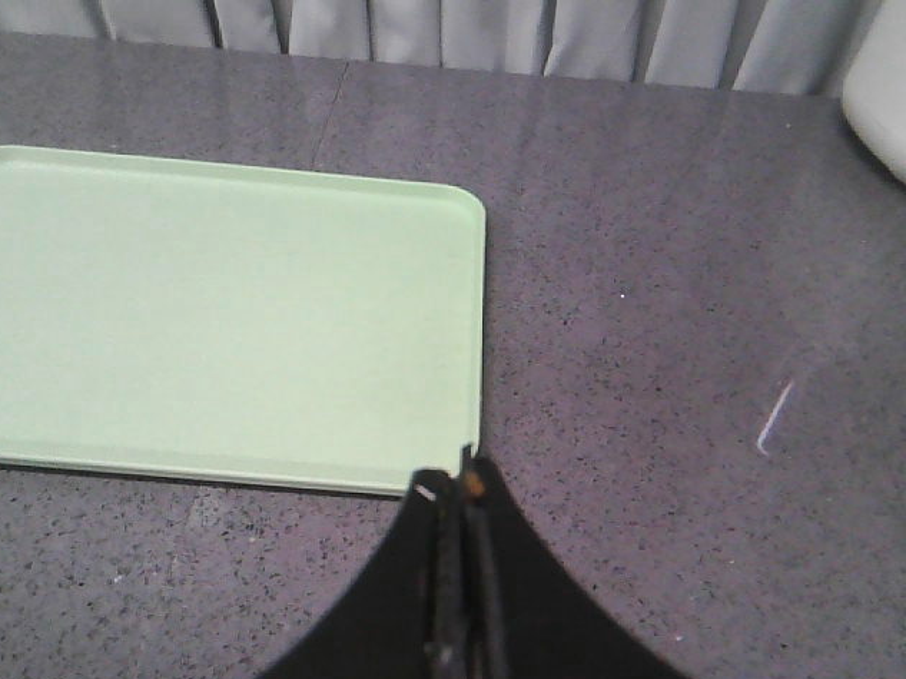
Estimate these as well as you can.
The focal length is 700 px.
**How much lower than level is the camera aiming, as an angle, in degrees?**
45 degrees

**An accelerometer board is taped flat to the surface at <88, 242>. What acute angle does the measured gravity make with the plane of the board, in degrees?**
89 degrees

